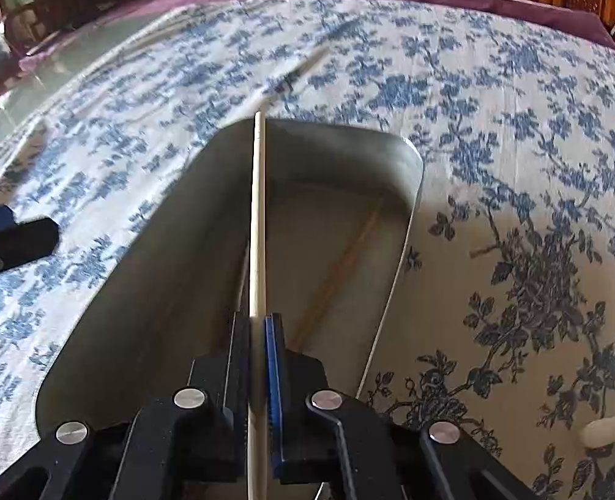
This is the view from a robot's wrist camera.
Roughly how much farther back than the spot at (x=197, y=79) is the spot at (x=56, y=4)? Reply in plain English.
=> By about 75.7 centimetres.
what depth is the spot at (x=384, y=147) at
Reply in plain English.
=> The spot at (x=384, y=147) sits about 19.7 centimetres away.
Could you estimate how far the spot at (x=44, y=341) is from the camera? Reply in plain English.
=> It's about 19.7 centimetres away.
